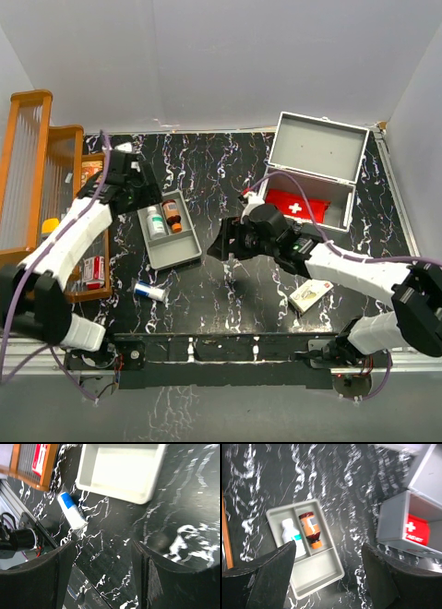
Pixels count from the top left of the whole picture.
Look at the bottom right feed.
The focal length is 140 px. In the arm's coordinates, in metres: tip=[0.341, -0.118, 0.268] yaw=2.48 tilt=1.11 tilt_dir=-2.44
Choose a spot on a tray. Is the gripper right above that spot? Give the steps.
Tray: at (322, 571)
Where the gripper would land: (295, 550)
Gap right in the picture ≈ 0.080 m
Gap up in the picture ≈ -0.059 m
Picture right, in the arm's axes = (cos(yaw), sin(yaw)) = (cos(2.48), sin(2.48)) = (-0.789, 0.614)
Picture up, in the arm's axes = (-sin(yaw), cos(yaw)) = (-0.614, -0.789)
Move = gap right × picture right + gap up × picture up = 0.080 × (-0.789, 0.614) + (-0.059) × (-0.614, -0.789) = (-0.027, 0.096) m
New position = tip + move = (0.341, -0.118) + (-0.027, 0.096) = (0.314, -0.022) m
Length of the move = √((-0.027)² + 0.096²) = 0.100 m
Lined up (within 0.02 m)? 0.100 ≥ 0.02, so no
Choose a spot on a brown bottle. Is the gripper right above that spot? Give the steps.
Brown bottle: at (310, 528)
Where the gripper would land: (295, 550)
Gap right in the picture ≈ 0.031 m
Gap up in the picture ≈ 0.057 m
Picture right, in the arm's axes = (cos(yaw), sin(yaw)) = (cos(2.48), sin(2.48)) = (-0.789, 0.614)
Picture up, in the arm's axes = (-sin(yaw), cos(yaw)) = (-0.614, -0.789)
Move = gap right × picture right + gap up × picture up = 0.031 × (-0.789, 0.614) + 0.057 × (-0.614, -0.789) = (-0.059, -0.026) m
New position = tip + move = (0.341, -0.118) + (-0.059, -0.026) = (0.282, -0.144) m
Length of the move = √((-0.059)² + (-0.026)²) = 0.064 m
Lined up (within 0.02 m)? 0.064 ≥ 0.02, so no
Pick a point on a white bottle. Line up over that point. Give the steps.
White bottle: at (291, 537)
Where the gripper would land: (295, 550)
Gap right in the picture ≈ -0.018 m
Gap up in the picture ≈ 0.031 m
Picture right, in the arm's axes = (cos(yaw), sin(yaw)) = (cos(2.48), sin(2.48)) = (-0.789, 0.614)
Picture up, in the arm's axes = (-sin(yaw), cos(yaw)) = (-0.614, -0.789)
Move = gap right × picture right + gap up × picture up = -0.018 × (-0.789, 0.614) + 0.031 × (-0.614, -0.789) = (-0.005, -0.036) m
New position = tip + move = (0.341, -0.118) + (-0.005, -0.036) = (0.336, -0.154) m
Length of the move = √((-0.005)² + (-0.036)²) = 0.036 m
Lined up already (within 0.02 m)? 0.036 ≥ 0.02, so no
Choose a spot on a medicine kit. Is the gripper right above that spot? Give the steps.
Medicine kit: at (394, 523)
Where the gripper would land: (295, 550)
Gap right in the picture ≈ 0.281 m
Gap up in the picture ≈ 0.086 m
Picture right, in the arm's axes = (cos(yaw), sin(yaw)) = (cos(2.48), sin(2.48)) = (-0.789, 0.614)
Picture up, in the arm's axes = (-sin(yaw), cos(yaw)) = (-0.614, -0.789)
Move = gap right × picture right + gap up × picture up = 0.281 × (-0.789, 0.614) + 0.086 × (-0.614, -0.789) = (-0.275, 0.105) m
New position = tip + move = (0.341, -0.118) + (-0.275, 0.105) = (0.066, -0.013) m
Length of the move = √((-0.275)² + 0.105²) = 0.294 m
Lined up (within 0.02 m)? 0.294 ≥ 0.02, so no
